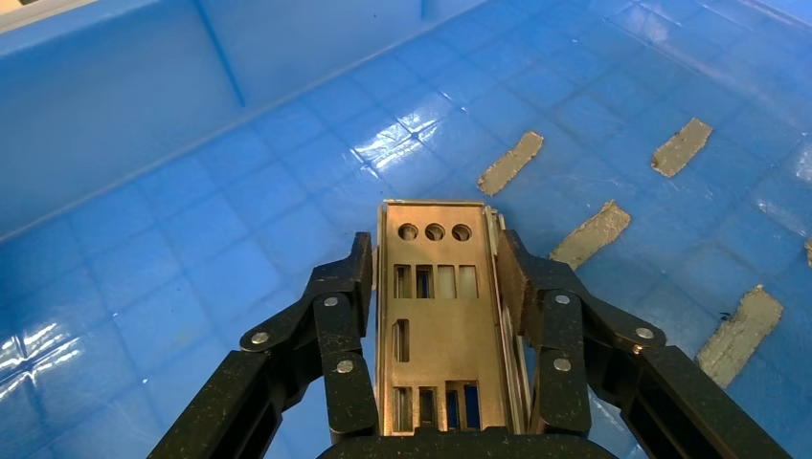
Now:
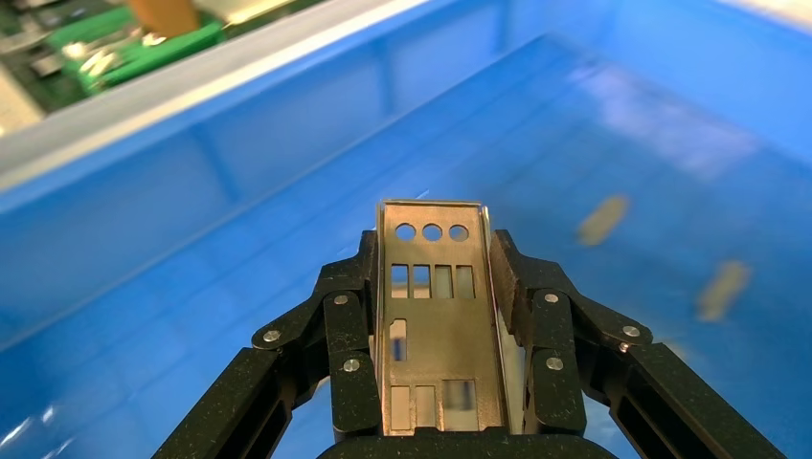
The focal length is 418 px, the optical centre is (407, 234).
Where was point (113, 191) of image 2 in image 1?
[91, 69]
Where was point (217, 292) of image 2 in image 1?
[218, 205]
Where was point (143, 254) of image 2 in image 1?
[133, 158]
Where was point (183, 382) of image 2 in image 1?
[173, 304]
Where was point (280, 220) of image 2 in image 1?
[294, 130]
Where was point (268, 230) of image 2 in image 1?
[280, 141]
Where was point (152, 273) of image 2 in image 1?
[145, 181]
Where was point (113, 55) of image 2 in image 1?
out of view
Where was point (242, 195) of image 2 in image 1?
[251, 98]
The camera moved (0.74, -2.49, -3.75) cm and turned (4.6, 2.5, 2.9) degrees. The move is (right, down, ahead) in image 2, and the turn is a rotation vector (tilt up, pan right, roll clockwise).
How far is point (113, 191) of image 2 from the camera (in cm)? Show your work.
In image 1: (91, 69)
Lens distortion: small
Corrected for the turn = (91, 69) rotated by (-4.6, -2.5, -2.9) degrees = (63, 118)
Shift in y = 118 - 191 = -73 px
Pixels from centre = 118 - 234 = -116 px
Depth = (focal length * move down - pixels from centre * move ahead) / shift = (418 * (-2.49) - (-116) * (-3.75)) / (-73) = (-1040.82 - 435) / (-73) = -1475.82 / (-73) = 20.2 cm
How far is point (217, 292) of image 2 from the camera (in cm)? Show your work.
In image 1: (218, 205)
Lens distortion: small
Corrected for the turn = (218, 205) rotated by (-4.6, -2.5, -2.9) degrees = (195, 249)
Shift in y = 249 - 292 = -43 px
Pixels from centre = 249 - 234 = 15 px
Depth = (focal length * move down - pixels from centre * move ahead) / shift = (418 * (-2.49) - 15 * (-3.75)) / (-43) = (-1040.82 - (-56.25)) / (-43) = -984.57 / (-43) = 22.9 cm
